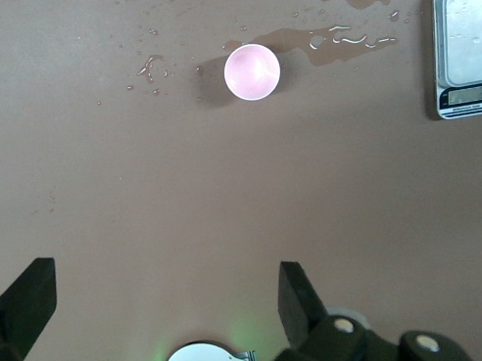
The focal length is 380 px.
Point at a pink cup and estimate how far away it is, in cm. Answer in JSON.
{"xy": [251, 68], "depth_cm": 59.0}
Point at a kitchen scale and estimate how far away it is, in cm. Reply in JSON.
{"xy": [466, 5], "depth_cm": 53.7}
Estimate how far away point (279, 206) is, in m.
0.659
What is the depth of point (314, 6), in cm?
58.0
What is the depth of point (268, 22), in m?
0.588
